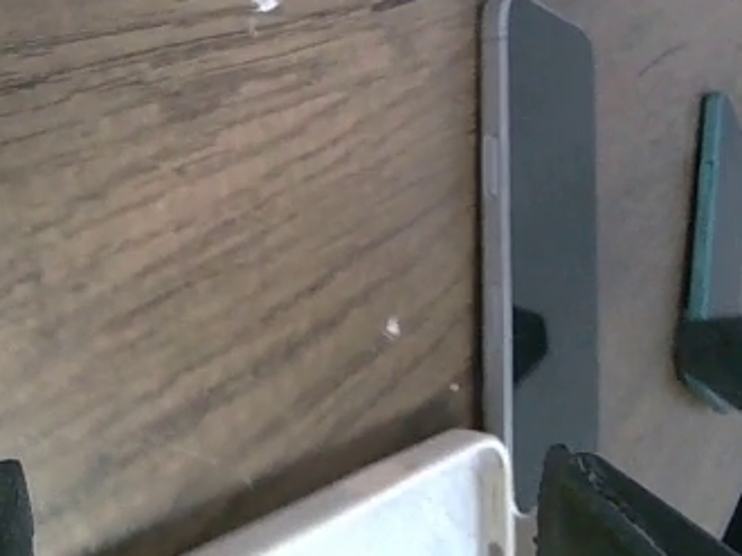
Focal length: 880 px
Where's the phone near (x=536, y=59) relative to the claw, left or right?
For the phone near (x=536, y=59), it's right.

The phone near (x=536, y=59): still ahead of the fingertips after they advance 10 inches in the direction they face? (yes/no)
no

